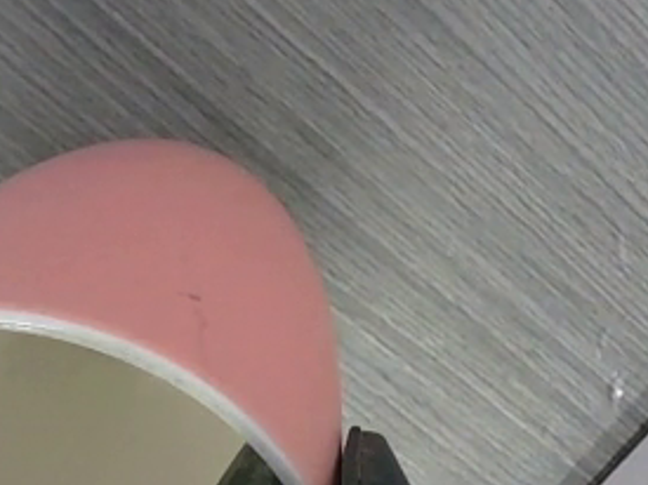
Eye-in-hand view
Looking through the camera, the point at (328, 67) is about 24 centimeters away.
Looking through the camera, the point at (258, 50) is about 24 centimeters away.
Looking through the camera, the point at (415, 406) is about 26 centimeters away.
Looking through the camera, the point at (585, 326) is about 26 centimeters away.
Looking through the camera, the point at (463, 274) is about 25 centimeters away.
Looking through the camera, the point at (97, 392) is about 18 centimeters away.
